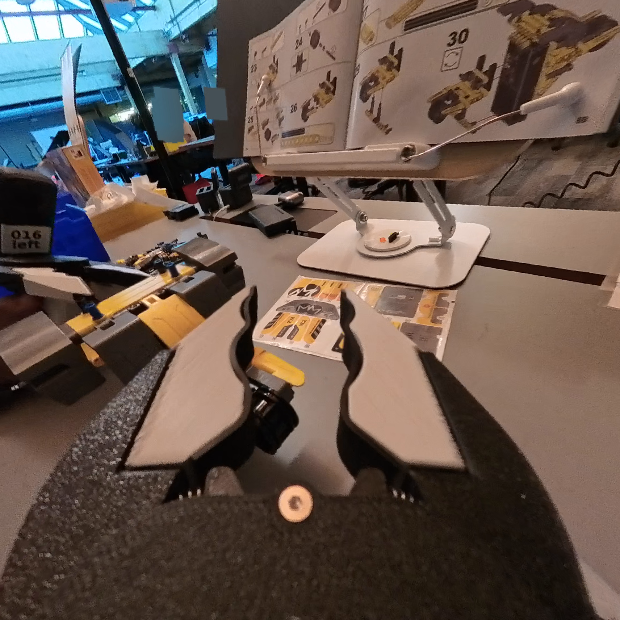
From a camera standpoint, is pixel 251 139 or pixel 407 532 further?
pixel 251 139

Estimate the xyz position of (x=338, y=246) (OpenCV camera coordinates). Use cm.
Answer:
(4.1, -9.6, 44.4)

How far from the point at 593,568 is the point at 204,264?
0.25 meters

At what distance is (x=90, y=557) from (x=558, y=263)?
40.6 centimetres

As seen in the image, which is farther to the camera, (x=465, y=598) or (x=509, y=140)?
(x=509, y=140)

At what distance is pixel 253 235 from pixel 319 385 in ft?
1.32

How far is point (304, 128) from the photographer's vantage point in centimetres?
30.9

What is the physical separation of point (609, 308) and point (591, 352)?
0.06m

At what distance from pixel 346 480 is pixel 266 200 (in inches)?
27.70

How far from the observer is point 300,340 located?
0.29 metres

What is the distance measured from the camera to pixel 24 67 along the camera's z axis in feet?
14.82

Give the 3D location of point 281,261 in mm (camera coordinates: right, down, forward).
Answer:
(-46, -75, 450)

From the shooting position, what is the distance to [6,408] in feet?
0.98

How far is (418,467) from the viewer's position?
6.2 centimetres

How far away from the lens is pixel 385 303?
12.44 inches

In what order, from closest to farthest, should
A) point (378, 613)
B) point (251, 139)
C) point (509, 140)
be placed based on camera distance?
point (378, 613) < point (509, 140) < point (251, 139)

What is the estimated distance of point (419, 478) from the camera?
0.199ft

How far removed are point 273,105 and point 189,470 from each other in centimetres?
39.8

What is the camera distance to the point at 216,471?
0.193ft

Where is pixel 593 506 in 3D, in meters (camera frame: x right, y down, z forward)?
(0.143, 0.099, 0.149)

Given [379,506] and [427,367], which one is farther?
[427,367]

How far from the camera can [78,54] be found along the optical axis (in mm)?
1013

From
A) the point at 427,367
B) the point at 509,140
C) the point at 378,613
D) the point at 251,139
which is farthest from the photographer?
the point at 251,139
